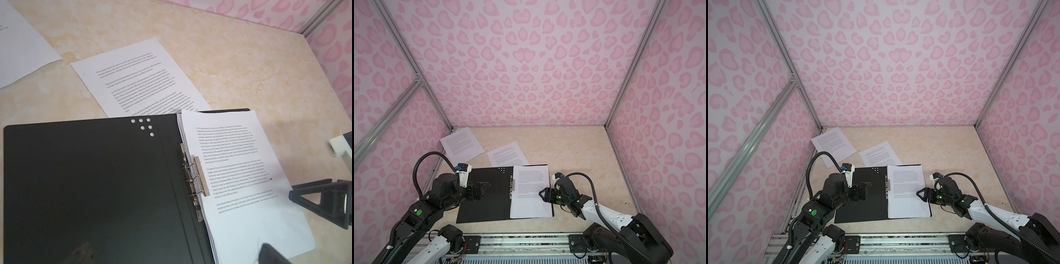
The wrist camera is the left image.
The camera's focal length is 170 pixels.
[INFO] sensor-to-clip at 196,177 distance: 305 mm
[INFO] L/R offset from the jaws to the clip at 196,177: Right by 42 mm
